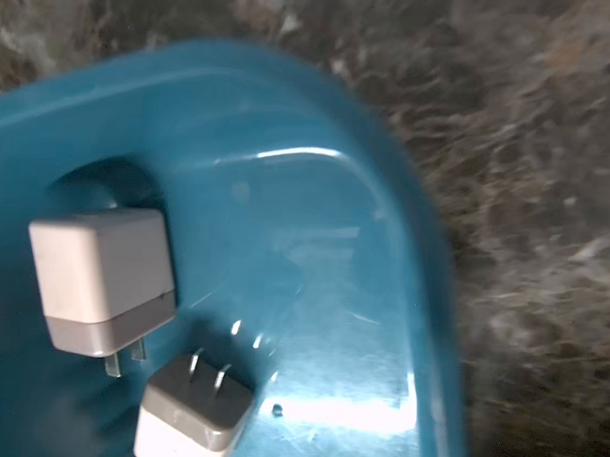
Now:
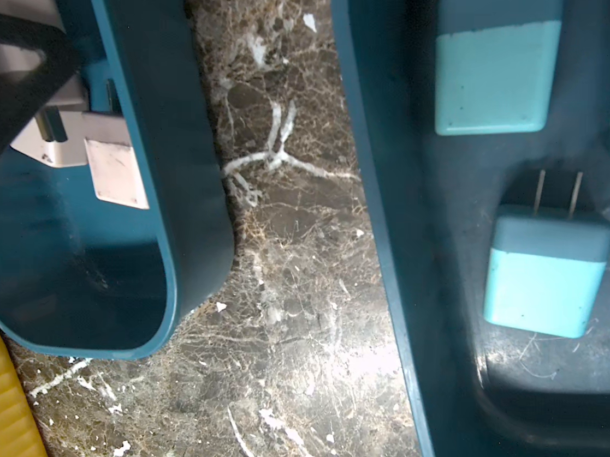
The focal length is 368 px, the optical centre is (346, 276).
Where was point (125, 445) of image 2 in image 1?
out of view
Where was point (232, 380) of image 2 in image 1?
out of view
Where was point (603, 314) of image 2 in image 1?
out of view
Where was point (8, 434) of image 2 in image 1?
out of view
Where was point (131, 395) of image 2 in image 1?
out of view
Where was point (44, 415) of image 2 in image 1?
out of view
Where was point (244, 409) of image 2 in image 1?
out of view
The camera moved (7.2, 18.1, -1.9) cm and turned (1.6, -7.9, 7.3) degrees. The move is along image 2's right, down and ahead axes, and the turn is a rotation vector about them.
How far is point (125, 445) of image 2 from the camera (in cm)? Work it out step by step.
Match in image 1: out of view, so can't triangulate
Estimated depth ≈ 33.8 cm
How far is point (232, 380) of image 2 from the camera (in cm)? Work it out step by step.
Match in image 1: out of view, so can't triangulate
Estimated depth ≈ 26.7 cm
